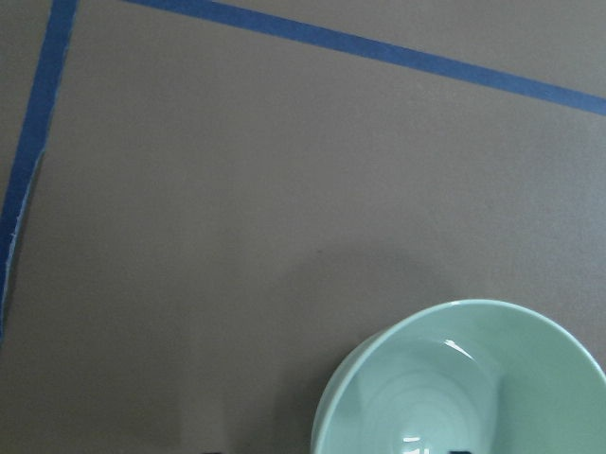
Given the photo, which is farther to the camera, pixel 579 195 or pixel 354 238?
pixel 579 195

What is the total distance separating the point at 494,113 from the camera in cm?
22.6

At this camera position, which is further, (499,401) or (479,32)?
(479,32)

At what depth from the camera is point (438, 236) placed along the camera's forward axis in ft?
0.691

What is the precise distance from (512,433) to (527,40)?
0.648 feet

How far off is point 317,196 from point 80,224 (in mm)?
100

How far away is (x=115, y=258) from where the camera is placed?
0.590 ft

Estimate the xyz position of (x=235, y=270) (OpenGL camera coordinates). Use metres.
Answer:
(-0.029, -0.018, -0.187)

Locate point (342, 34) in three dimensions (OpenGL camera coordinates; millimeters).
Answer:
(19, 94, -212)

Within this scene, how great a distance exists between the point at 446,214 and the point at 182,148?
0.414ft

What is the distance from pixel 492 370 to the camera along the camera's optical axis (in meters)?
0.205

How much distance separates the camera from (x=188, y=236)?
186 millimetres

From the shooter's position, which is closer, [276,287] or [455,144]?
[276,287]

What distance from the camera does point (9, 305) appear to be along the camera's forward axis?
17.0 cm

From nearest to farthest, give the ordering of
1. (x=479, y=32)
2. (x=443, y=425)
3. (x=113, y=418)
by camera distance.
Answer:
(x=113, y=418), (x=443, y=425), (x=479, y=32)

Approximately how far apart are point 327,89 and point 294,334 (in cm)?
11.4

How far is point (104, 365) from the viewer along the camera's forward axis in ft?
0.572

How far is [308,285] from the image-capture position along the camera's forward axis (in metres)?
0.192

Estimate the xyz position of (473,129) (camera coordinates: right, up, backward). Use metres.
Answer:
(0.086, 0.051, -0.222)

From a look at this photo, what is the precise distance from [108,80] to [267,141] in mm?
72

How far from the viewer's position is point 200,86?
0.194m

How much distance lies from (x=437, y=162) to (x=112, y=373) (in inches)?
6.78

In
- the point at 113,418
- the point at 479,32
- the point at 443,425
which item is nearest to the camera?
the point at 113,418
